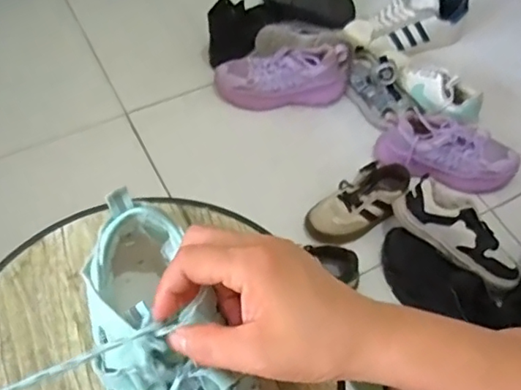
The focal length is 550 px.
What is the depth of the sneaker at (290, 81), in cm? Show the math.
Opposite edges: (214, 84), (347, 72)
Actual size across the line of sight ≈ 26.1 cm
Size in pixels = √((347 - 214)² + (84 - 72)²) = 134 px
Distance = focal length · actual size / size in pixels = 550 · 26.1 / 134 = 107.1 cm
